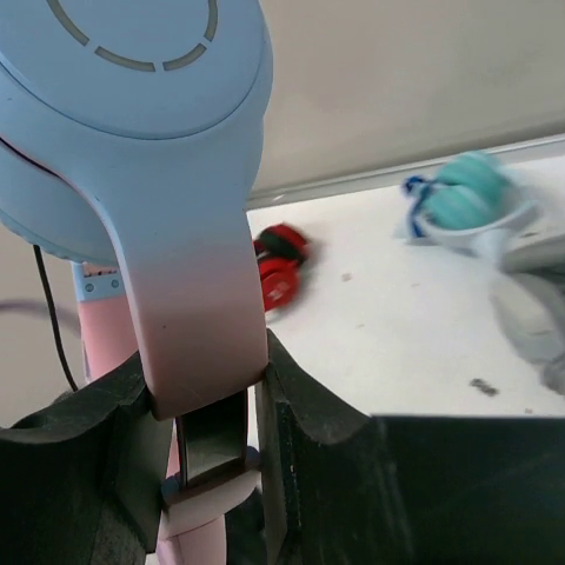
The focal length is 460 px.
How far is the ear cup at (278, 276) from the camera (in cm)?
74.2
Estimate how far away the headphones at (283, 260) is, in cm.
74.9
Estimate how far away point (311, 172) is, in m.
0.896
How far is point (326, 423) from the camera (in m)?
0.074
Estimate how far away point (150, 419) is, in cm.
9.9
